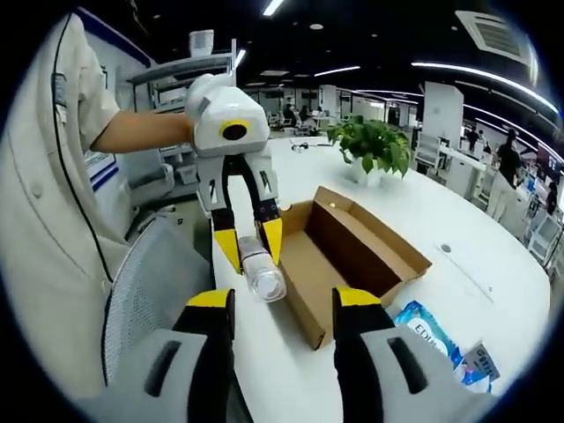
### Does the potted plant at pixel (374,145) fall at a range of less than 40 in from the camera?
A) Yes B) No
A

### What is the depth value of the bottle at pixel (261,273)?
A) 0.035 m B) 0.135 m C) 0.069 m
B

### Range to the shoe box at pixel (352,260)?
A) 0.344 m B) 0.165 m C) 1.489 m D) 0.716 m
A

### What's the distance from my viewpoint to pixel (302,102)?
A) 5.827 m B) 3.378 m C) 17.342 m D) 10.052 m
A

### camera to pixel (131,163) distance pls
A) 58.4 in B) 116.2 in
A

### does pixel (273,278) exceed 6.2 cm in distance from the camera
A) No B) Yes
B

